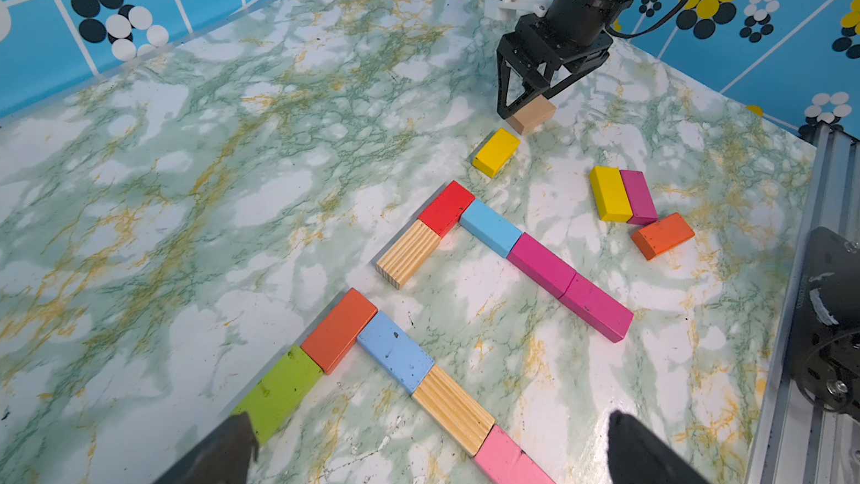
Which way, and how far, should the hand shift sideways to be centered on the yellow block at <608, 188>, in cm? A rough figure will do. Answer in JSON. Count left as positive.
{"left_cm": -21}
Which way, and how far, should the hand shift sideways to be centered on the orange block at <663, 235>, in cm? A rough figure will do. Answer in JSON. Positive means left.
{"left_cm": -25}
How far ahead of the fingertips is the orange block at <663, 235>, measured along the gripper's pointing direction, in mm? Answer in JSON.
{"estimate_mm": 279}
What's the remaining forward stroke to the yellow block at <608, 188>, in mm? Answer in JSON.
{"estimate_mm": 319}
